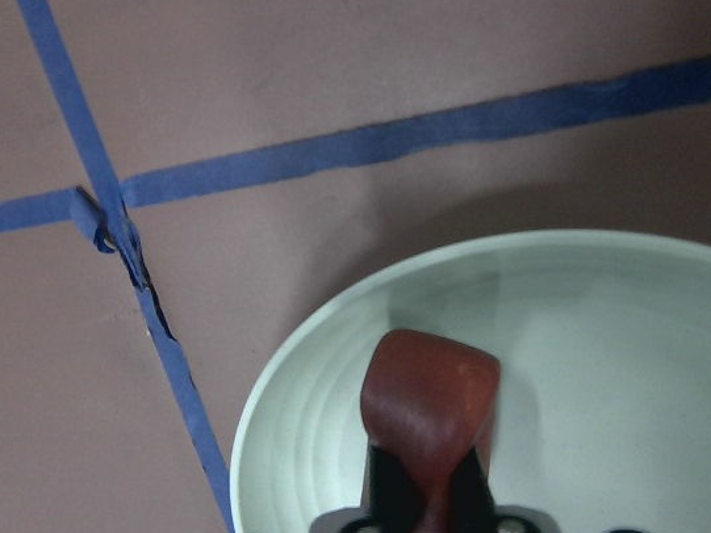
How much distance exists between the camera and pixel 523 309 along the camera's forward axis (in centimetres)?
16.5

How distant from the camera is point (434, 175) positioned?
17.7 centimetres

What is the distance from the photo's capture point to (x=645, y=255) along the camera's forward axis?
14.2cm

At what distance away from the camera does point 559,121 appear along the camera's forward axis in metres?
0.163

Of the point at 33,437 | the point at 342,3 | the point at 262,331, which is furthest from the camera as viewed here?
the point at 33,437

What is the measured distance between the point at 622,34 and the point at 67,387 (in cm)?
23.1

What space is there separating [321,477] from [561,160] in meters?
0.125

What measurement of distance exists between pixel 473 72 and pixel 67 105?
0.430ft

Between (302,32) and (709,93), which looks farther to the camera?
(302,32)

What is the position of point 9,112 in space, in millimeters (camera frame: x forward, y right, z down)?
(208, -116, -52)

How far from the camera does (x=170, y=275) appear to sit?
0.214 metres

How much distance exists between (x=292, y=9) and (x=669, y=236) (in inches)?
4.84

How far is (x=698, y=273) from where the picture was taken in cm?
14.7

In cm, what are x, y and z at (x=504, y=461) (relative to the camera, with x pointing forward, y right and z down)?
(19.7, 4.8, 6.4)

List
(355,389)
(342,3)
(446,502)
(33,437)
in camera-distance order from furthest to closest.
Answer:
(33,437) → (355,389) → (342,3) → (446,502)

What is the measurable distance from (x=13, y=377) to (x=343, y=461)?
5.73 inches

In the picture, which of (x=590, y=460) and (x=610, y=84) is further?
(x=590, y=460)

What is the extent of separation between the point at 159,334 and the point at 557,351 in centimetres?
13.9

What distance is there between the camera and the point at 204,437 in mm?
237

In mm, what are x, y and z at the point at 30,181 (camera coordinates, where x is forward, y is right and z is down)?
(216, -113, -30)

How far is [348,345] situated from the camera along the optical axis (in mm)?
177

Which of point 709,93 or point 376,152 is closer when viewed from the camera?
point 709,93

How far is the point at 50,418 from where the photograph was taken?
10.04 inches
